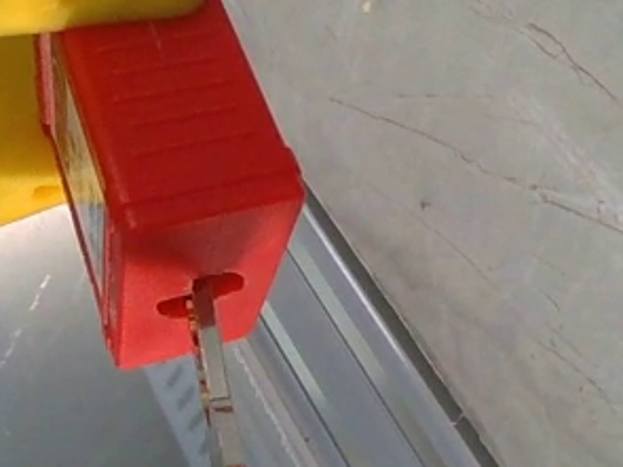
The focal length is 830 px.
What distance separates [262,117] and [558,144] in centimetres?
15.1

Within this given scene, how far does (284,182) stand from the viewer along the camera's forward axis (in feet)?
0.279

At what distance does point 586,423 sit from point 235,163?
168 mm

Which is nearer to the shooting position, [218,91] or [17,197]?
[218,91]

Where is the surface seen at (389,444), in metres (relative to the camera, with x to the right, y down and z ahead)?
(0.025, 0.069, 0.271)

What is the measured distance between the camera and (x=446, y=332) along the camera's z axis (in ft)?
0.826

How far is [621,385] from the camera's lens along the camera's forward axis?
0.214 m

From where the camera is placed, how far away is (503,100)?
9.17 inches

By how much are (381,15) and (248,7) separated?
0.065 meters

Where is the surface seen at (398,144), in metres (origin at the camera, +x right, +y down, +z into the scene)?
(0.026, -0.027, 0.261)

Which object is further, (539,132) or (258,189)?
(539,132)

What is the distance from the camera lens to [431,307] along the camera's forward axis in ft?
0.837

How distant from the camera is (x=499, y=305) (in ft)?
0.782

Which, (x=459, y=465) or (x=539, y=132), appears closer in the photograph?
(x=539, y=132)

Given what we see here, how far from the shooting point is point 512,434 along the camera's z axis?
238 mm

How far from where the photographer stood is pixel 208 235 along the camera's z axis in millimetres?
85

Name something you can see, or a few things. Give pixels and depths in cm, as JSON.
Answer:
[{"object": "metal key", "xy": [220, 396], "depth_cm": 9.0}, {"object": "padlock", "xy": [176, 172], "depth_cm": 8.3}]
